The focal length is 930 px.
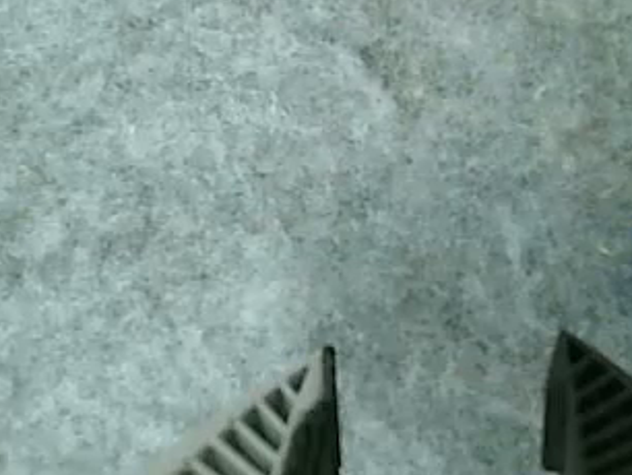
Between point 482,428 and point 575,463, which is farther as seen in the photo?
point 482,428

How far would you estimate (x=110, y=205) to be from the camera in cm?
16.4

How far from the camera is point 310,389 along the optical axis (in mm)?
119

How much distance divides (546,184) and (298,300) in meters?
0.047

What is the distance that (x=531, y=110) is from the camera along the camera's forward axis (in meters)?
0.161

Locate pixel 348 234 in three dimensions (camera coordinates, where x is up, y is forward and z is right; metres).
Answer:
(0.001, 0.160, 0.005)

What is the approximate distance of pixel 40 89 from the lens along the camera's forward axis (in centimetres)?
16.8

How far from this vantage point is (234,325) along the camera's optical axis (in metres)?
0.159

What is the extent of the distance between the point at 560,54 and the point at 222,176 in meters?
0.063

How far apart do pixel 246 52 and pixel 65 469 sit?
7.6cm

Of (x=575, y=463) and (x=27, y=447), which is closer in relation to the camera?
(x=575, y=463)

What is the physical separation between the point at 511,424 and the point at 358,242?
0.131 ft

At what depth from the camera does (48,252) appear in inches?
6.42

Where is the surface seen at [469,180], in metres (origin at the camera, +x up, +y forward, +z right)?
(0.010, 0.160, 0.026)

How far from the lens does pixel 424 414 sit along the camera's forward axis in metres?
0.154

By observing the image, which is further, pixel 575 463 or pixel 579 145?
pixel 579 145

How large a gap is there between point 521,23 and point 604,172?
0.100 ft

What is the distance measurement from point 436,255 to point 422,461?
0.035m

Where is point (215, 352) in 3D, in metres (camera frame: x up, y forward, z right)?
(-0.019, 0.158, -0.016)

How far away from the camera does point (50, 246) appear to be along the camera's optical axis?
16.3 centimetres

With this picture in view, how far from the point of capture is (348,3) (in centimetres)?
16.7
